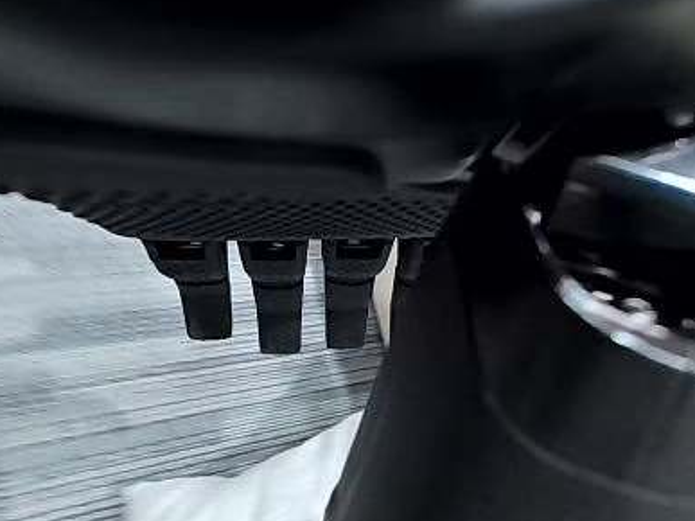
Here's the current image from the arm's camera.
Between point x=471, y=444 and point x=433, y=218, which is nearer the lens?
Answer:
Point x=471, y=444
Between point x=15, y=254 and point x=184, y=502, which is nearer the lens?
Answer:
Point x=184, y=502
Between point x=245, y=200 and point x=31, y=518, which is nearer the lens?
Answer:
Point x=245, y=200
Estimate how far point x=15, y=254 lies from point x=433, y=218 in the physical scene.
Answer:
About 61.8 centimeters
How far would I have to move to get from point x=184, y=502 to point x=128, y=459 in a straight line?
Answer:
About 9.4 centimeters
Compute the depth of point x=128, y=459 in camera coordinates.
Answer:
About 53.9 centimeters
